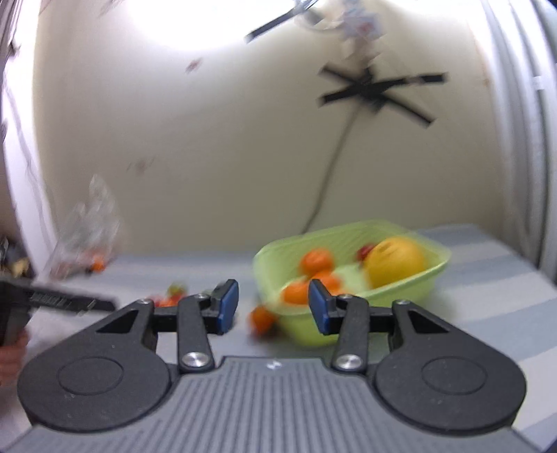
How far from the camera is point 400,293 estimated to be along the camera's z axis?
18.1cm

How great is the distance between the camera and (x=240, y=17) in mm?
381

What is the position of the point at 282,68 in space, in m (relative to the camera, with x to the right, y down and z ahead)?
(0.017, -0.274, 0.398)

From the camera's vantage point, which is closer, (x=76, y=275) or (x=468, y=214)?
(x=468, y=214)

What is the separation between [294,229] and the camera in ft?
1.59

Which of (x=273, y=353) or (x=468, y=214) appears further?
(x=468, y=214)

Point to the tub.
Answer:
[400,296]

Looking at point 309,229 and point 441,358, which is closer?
point 441,358

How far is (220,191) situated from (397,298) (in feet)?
1.30

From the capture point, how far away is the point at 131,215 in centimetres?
58.5

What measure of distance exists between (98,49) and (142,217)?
0.51 m

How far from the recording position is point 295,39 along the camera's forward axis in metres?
0.37

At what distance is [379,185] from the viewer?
0.42 m

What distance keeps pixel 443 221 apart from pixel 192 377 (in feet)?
1.59

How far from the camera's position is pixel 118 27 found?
442 mm

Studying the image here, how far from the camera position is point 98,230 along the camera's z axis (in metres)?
0.56

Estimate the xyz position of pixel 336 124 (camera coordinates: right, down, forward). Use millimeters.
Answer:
(108, -168, 406)

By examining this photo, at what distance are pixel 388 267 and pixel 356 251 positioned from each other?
0.13 meters
